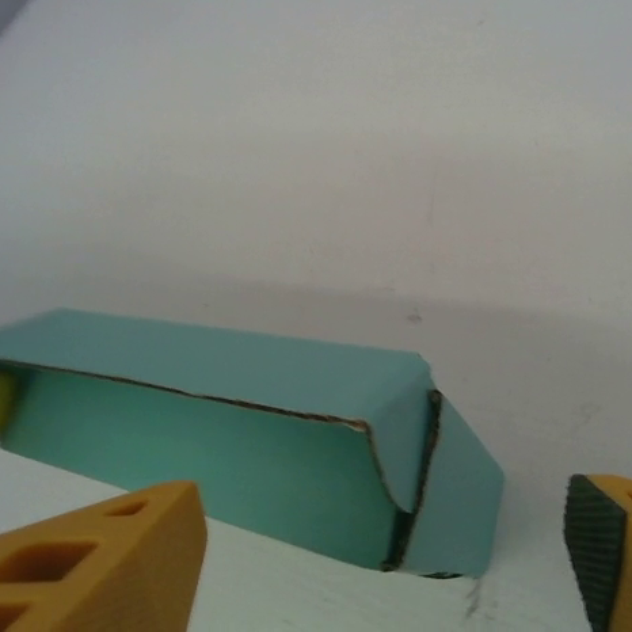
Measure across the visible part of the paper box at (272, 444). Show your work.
Physical size ≈ 16.6 cm
Edges: (12, 412), (502, 474)
Size in pixels = sqrt((502 - 12)^2 + (474 - 412)^2) = 494 px
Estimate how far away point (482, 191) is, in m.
0.277
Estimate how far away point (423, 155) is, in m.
0.301
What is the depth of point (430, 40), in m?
0.345
